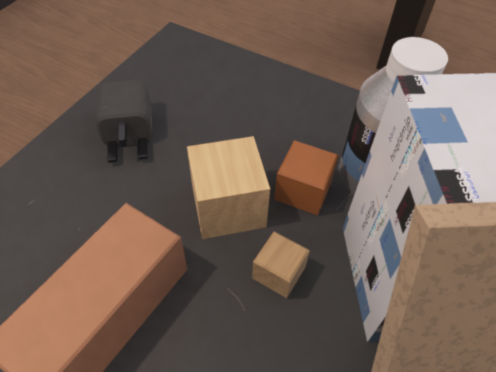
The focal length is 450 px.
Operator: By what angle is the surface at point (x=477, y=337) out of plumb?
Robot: about 18°
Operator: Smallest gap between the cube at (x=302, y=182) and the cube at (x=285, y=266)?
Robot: about 3.7 cm
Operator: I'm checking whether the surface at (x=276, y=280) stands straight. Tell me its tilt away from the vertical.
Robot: about 0°
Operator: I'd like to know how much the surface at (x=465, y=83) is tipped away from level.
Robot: about 0°
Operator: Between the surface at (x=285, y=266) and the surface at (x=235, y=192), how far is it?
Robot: about 5.1 cm
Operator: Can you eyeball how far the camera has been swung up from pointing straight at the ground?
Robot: about 37°
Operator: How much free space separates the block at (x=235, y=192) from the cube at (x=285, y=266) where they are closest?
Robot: about 1.7 cm
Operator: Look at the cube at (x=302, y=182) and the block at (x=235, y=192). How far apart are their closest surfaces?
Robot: about 1.1 cm
